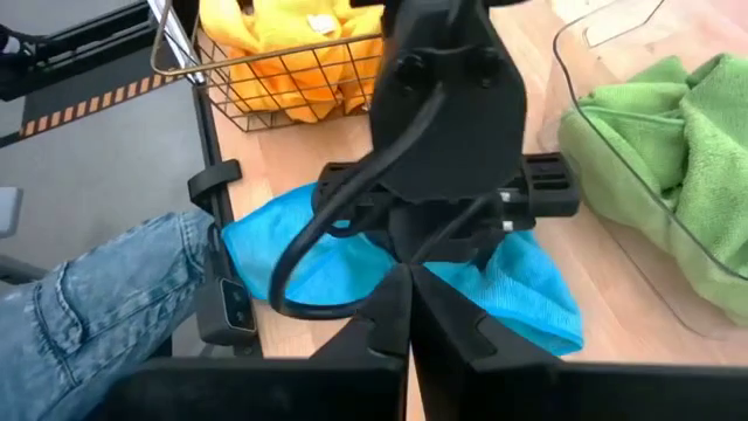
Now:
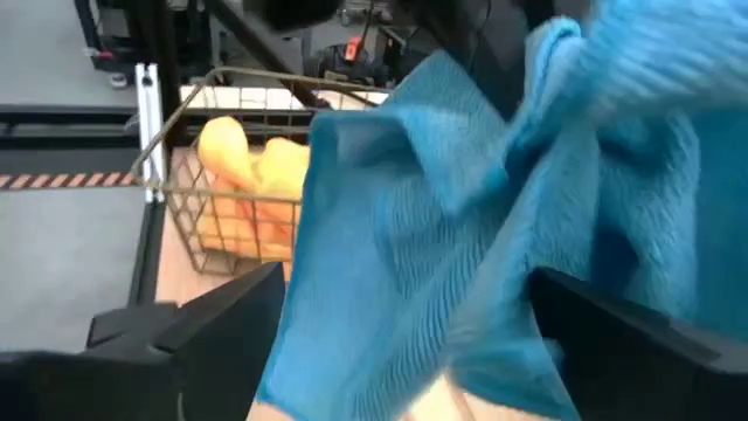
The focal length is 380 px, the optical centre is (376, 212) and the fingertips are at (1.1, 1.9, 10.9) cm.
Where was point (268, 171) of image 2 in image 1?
[261, 28]
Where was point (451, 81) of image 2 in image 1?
out of view
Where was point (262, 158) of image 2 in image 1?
[255, 17]
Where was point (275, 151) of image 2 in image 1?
[260, 7]
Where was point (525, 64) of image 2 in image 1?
out of view
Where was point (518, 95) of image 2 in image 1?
out of view
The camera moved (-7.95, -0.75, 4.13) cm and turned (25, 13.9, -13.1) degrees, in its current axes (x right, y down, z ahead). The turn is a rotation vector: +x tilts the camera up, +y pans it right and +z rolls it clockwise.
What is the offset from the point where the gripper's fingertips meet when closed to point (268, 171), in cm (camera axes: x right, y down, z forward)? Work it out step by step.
Same point in image 1: (261, 28)
Lens distortion: small
Corrected for the turn = (261, 28) rotated by (-25, -13.9, 13.1) degrees = (198, 168)
Disparity in x = 198 - 268 = -70 px
Pixels from centre = 198 - 376 = -178 px
Depth = (focal length * move right - pixels from centre * move ahead) / disparity = (380 * (-7.95) - (-178) * 4.13) / (-70) = (-3021 - (-735.14)) / (-70) = -2285.86 / (-70) = 32.7 cm
Right of the camera = (x - centre x) * depth / focal length = (268 - 376) * 32.7 / 380 = -9.3 cm
Down from the camera = (y - centre y) * depth / focal length = (171 - 212) * 32.7 / 380 = -3.5 cm
From the fingertips = (right, down, depth) - fingertips = (-9.3, -3.5, 32.7) - (1.1, 1.9, 10.9) = (-10.4, -5.4, 21.8) cm
Is that point where the fingertips would close? no
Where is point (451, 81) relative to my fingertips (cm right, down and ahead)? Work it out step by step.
Same point in image 1: out of view, so can't triangulate
Depth by eye ≈ 12.6 cm
Right of the camera = (x - centre x) * depth / focal length = (451 - 376) * 12.6 / 380 = 2.5 cm
Down from the camera = (y - centre y) * depth / focal length = (81 - 212) * 12.6 / 380 = -4.3 cm
From the fingertips = (right, down, depth) - fingertips = (2.5, -4.3, 12.6) - (1.1, 1.9, 10.9) = (1.4, -6.2, 1.7) cm
Is that point where the fingertips would close? no
